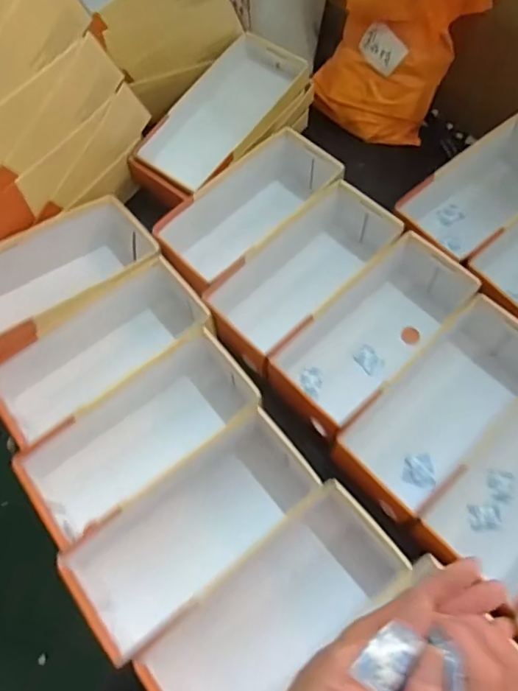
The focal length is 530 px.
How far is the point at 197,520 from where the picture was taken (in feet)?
2.200

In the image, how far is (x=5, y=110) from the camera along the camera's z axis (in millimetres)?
595

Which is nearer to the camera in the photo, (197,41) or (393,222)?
(393,222)

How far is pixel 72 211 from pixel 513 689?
2.380 feet

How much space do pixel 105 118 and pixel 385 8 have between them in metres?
0.446

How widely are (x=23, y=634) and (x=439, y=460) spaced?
1144mm

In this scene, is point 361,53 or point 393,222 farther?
point 361,53

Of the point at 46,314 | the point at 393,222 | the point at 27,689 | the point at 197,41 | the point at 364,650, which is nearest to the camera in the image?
the point at 364,650

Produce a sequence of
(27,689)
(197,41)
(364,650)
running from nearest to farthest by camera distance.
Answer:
(364,650), (197,41), (27,689)

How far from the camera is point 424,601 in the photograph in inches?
12.48

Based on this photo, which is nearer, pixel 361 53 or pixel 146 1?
pixel 146 1

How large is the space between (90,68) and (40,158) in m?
0.127

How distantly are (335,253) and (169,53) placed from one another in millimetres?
403

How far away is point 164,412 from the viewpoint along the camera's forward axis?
73.7 centimetres

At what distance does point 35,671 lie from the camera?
125.2 cm

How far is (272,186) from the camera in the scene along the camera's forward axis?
896 millimetres

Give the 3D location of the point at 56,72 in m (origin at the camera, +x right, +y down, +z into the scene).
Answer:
(-0.236, -0.318, 0.619)

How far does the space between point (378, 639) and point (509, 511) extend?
1.465ft

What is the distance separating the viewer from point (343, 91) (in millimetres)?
896

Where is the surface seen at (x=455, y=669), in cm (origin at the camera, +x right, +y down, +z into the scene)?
(10.9, 17.9, 29.5)

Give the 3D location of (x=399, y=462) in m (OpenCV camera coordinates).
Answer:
(0.182, 0.152, 0.688)

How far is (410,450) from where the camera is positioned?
2.288 feet

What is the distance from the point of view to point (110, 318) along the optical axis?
751mm
